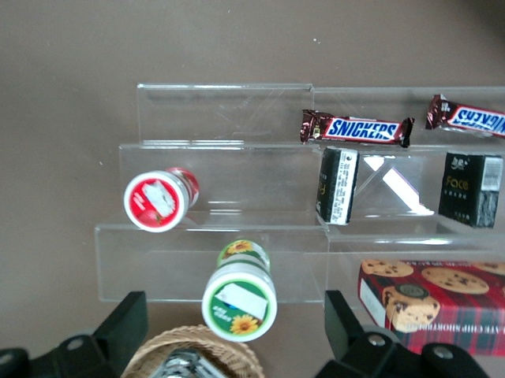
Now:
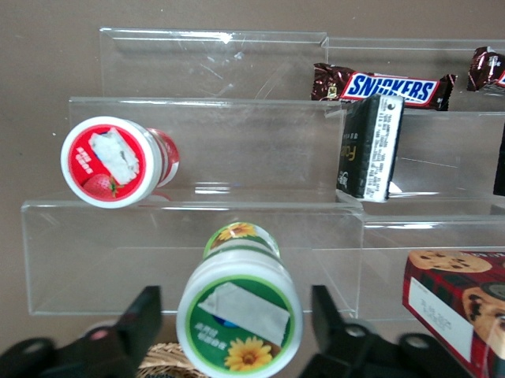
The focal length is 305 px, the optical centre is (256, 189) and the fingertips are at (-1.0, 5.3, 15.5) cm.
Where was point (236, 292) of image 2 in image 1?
[236, 289]
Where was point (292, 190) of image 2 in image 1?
[282, 211]
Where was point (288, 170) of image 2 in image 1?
[280, 196]
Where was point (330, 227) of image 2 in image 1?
[305, 243]
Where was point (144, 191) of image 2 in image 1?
[178, 221]
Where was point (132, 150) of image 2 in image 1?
[170, 195]
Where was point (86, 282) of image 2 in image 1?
[136, 279]
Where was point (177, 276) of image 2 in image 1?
[201, 272]
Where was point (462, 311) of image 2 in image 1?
[382, 301]
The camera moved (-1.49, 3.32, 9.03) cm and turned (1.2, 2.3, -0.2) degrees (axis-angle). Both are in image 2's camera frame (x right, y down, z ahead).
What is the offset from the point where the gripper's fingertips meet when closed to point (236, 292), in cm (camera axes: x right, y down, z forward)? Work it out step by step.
In image 1: (236, 289)
Lens distortion: small
Without the rotation = (236, 289) rotated by (-1.2, -2.3, 0.2) degrees = (223, 296)
Parallax in x = 223 - 236 = -13 px
Pixels from centre = 223 - 256 = -33 px
Depth = (focal length * move right - pixels from centre * move ahead) / parallax = (305 * (-1.49) - (-33) * 9.03) / (-13) = (-454.45 - (-297.99)) / (-13) = -156.46 / (-13) = 12.0 cm
Right of the camera = (x - centre x) * depth / focal length = (236 - 256) * 12.0 / 305 = -0.8 cm
Down from the camera = (y - centre y) * depth / focal length = (292 - 189) * 12.0 / 305 = 4.1 cm
From the fingertips = (right, down, depth) - fingertips = (-0.8, 4.1, 12.0) - (-1.0, 5.3, 15.5) = (0.2, -1.2, -3.5) cm
If I closed now, would that point be between the fingertips? maybe
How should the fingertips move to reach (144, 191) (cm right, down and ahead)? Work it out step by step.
In image 1: (178, 221)
Lens distortion: small
Without the rotation = (178, 221) rotated by (-1.2, -2.3, 0.2) degrees = (164, 228)
Parallax in y = 228 - 191 = 37 px
Pixels from centre = 228 - 189 = 39 px
Depth = (focal length * move down - pixels from centre * move ahead) / parallax = (305 * 3.32 - 39 * 9.03) / 37 = (1012.6 - 352.17) / 37 = 660.43 / 37 = 17.8 cm
Right of the camera = (x - centre x) * depth / focal length = (144 - 256) * 17.8 / 305 = -6.5 cm
Down from the camera = (y - centre y) * depth / focal length = (191 - 189) * 17.8 / 305 = 0.1 cm
From the fingertips = (right, down, depth) - fingertips = (-6.5, 0.1, 17.8) - (-1.0, 5.3, 15.5) = (-5.5, -5.2, 2.3) cm
If I closed now, would that point be between the fingertips? no
